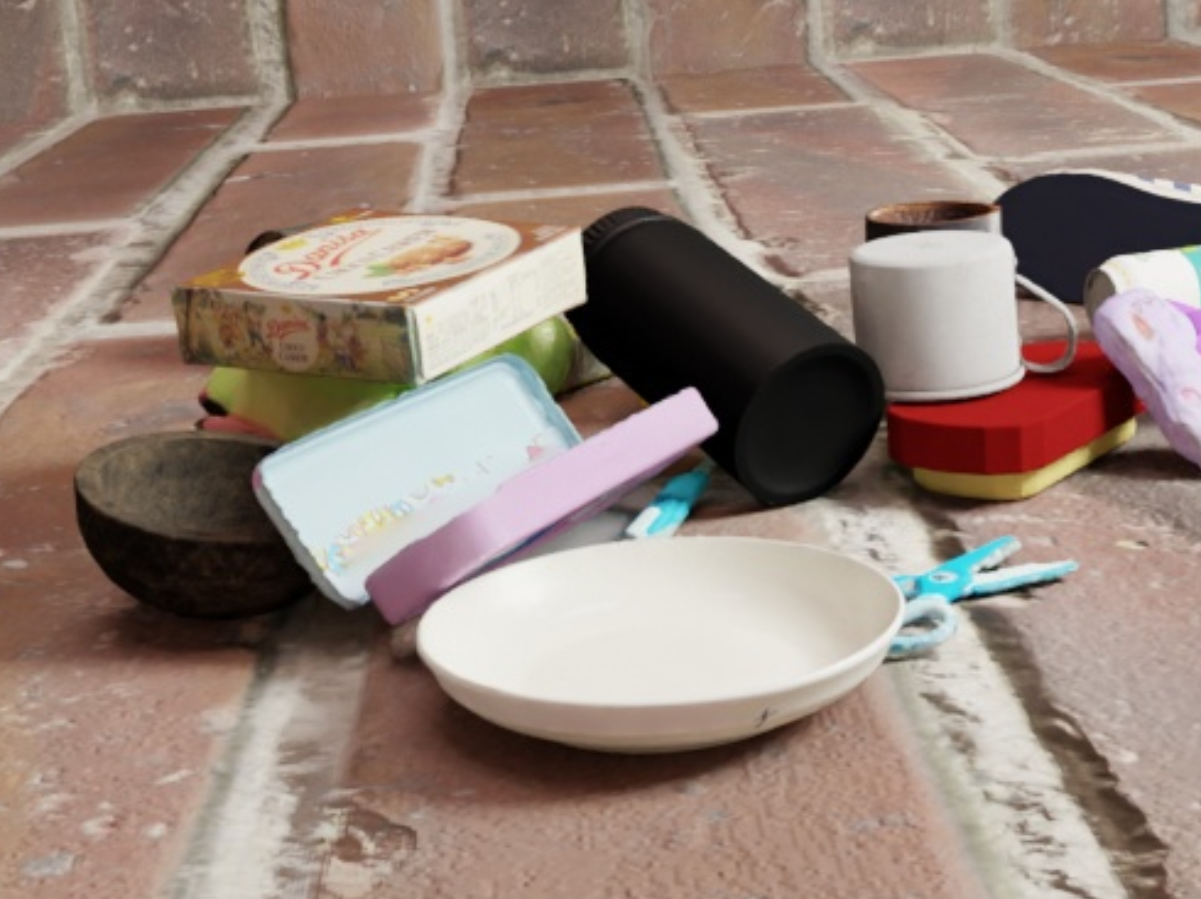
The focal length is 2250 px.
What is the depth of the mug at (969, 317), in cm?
110.7
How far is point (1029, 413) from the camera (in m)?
1.09
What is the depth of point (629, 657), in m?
0.83
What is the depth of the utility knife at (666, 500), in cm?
107.9
